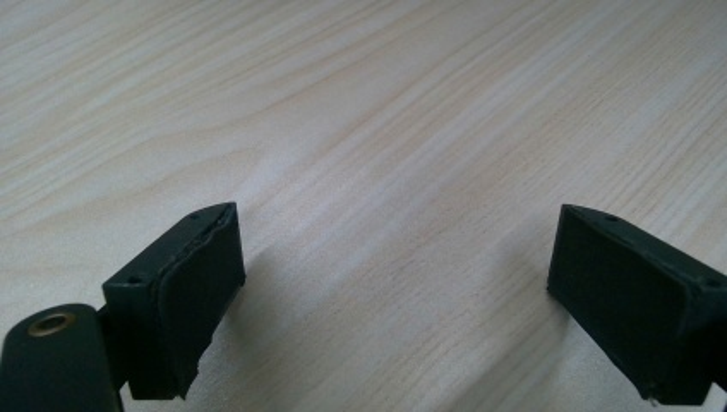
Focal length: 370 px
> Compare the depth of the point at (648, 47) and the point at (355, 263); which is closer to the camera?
The point at (355, 263), it seems.
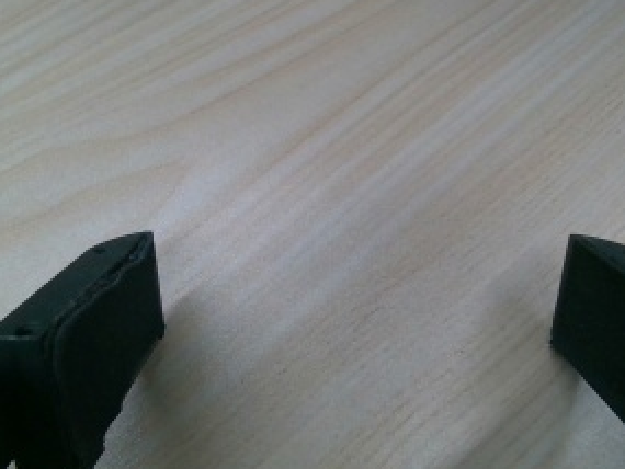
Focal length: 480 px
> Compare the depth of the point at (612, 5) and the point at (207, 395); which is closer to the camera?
The point at (207, 395), it seems.
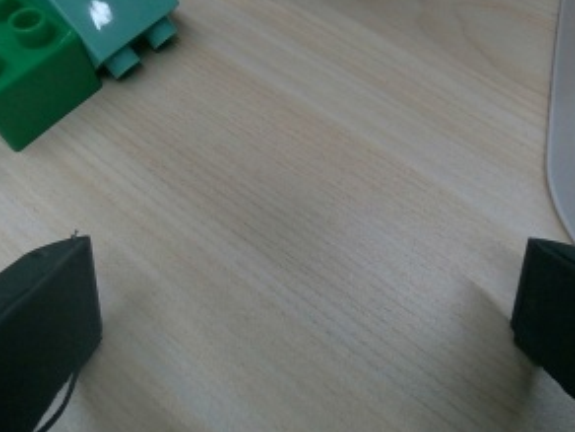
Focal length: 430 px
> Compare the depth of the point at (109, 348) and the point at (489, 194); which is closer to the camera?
The point at (109, 348), it seems.
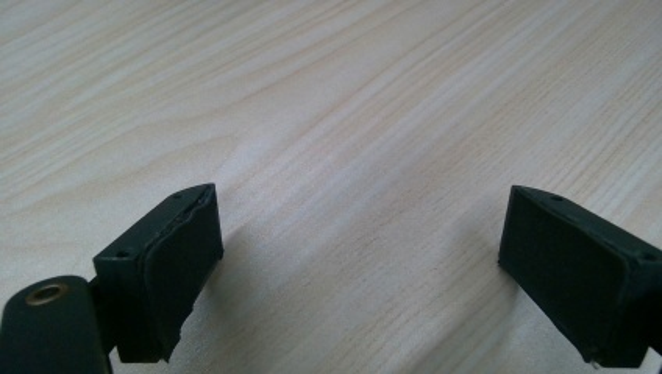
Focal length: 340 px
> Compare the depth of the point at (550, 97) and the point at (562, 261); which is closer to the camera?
The point at (562, 261), it seems.
